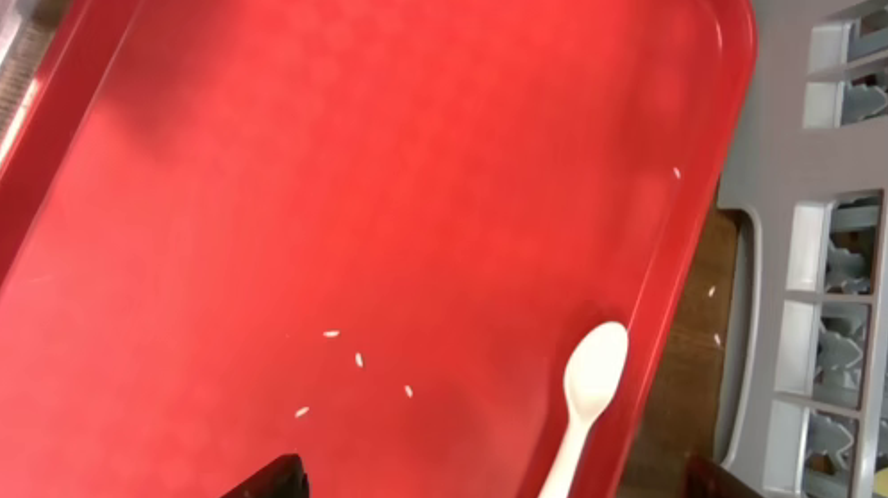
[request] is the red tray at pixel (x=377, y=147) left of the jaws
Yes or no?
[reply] yes
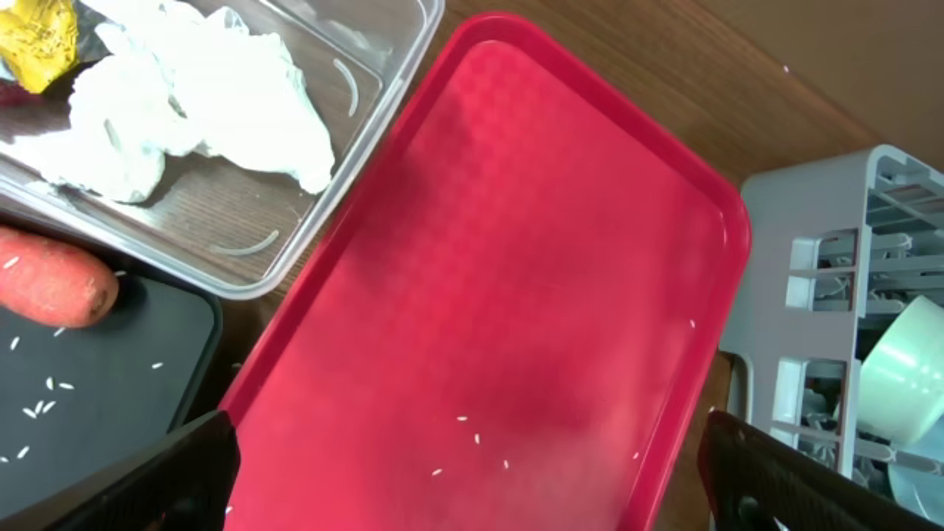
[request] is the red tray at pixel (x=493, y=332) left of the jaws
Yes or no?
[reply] no
